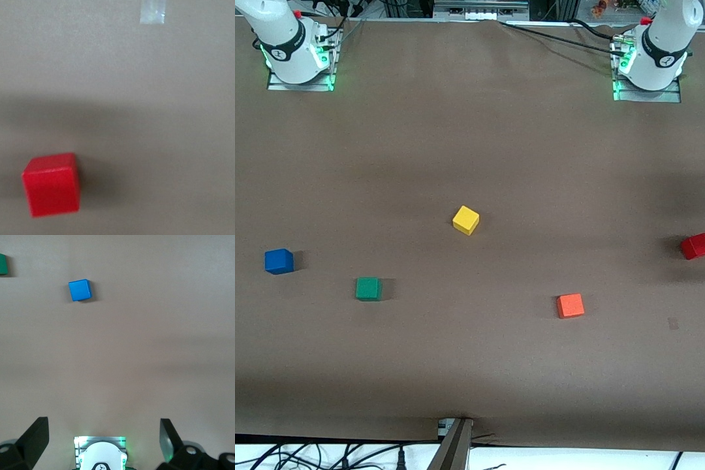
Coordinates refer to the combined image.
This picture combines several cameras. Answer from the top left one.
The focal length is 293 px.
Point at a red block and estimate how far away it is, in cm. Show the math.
Position in the image: (51, 185)
Edges: (47, 155), (55, 215)
Size in the image = sqrt((55 - 47)^2 + (215 - 155)^2) = 61 px
Real size: about 6.4 cm
Distance from the camera = focal length * real size / size in the image = 293 * 6.4 / 61 = 30.7 cm
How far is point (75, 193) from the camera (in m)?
0.286
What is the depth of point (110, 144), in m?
0.322
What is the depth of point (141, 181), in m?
0.331
